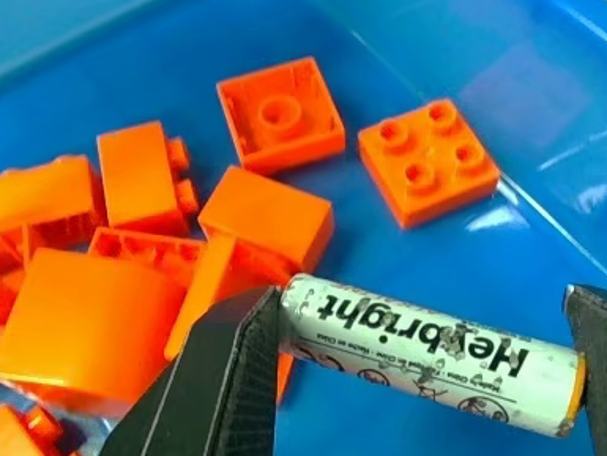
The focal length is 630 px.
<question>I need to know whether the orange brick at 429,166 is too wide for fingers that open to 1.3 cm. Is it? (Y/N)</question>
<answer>Y</answer>
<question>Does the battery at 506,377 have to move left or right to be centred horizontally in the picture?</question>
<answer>left</answer>
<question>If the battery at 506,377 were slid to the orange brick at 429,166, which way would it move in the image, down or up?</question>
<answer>up</answer>
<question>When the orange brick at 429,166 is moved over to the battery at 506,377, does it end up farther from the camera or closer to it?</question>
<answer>closer</answer>
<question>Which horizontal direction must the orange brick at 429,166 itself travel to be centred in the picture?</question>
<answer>left</answer>
